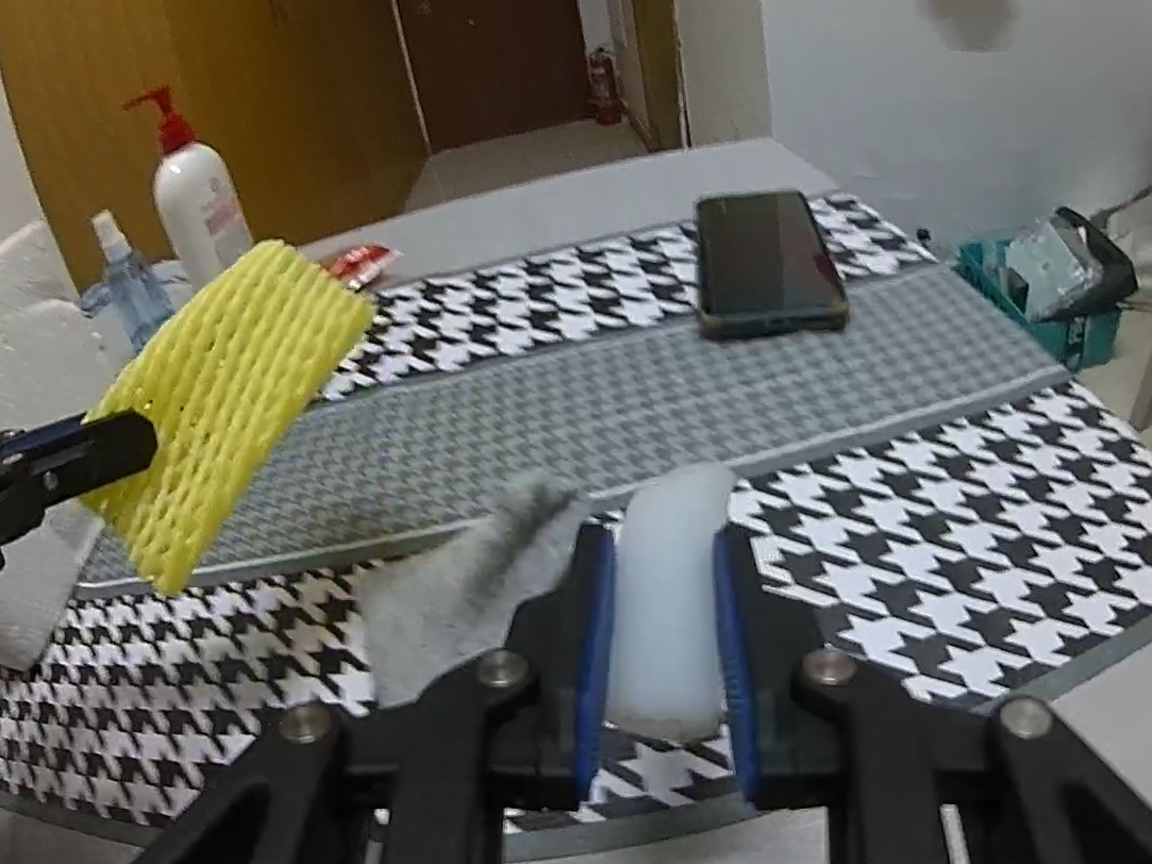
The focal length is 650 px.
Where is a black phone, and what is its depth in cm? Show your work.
Location: (770, 277)
Endpoints: (698, 269), (833, 259)
Span in the image = √((833 - 698)² + (269 - 259)²) = 135 px
Physical span ≈ 7.6 cm
Depth = focal length × physical span / span in the image = 650 × 7.6 / 135 = 36.6 cm
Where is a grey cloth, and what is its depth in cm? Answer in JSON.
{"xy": [476, 572], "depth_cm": 20.5}
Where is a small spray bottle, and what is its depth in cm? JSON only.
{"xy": [119, 291], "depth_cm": 39.0}
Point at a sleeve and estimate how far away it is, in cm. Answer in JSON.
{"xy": [236, 397], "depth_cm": 16.3}
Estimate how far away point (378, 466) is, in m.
0.280
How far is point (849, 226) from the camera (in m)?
0.414
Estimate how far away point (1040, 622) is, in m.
0.174
